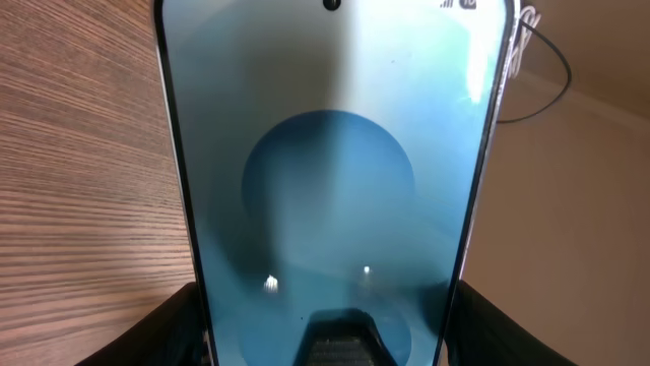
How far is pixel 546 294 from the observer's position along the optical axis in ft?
2.236

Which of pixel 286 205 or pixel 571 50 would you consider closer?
pixel 286 205

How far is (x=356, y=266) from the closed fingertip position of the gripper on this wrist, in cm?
1.9

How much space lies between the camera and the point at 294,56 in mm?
69

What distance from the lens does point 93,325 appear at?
291 millimetres

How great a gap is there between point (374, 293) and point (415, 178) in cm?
3.2

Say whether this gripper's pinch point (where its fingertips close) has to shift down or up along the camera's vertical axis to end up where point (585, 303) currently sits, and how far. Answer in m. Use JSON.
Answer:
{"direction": "down", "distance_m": 0.205}

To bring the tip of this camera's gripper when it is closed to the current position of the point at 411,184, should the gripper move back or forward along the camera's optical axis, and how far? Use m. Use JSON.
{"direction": "back", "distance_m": 0.017}

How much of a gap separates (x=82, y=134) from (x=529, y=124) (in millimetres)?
825

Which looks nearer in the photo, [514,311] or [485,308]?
[485,308]

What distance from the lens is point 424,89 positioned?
72 mm

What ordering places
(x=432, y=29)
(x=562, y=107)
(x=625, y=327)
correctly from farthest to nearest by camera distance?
(x=562, y=107) → (x=625, y=327) → (x=432, y=29)

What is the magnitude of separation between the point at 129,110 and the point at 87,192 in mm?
64

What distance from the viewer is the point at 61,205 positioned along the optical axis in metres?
0.212

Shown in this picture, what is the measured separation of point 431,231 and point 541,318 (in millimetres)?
781

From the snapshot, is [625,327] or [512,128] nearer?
[625,327]

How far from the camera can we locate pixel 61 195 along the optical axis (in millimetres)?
208

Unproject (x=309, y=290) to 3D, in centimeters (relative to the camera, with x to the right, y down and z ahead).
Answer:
(-0.4, 2.8, 8.6)

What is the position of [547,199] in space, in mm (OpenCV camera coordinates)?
(478, 35, 705)

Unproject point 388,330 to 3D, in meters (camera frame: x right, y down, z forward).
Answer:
(0.017, 0.040, 0.089)

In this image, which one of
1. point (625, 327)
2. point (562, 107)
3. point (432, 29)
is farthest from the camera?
point (562, 107)

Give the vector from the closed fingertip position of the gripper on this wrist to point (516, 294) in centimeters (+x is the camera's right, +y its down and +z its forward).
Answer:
(41.3, 20.6, 61.2)

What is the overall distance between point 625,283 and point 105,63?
867mm

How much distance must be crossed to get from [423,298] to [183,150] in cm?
7.0

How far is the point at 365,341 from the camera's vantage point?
8.6cm

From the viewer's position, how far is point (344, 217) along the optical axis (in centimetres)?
8.0

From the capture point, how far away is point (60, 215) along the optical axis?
215mm
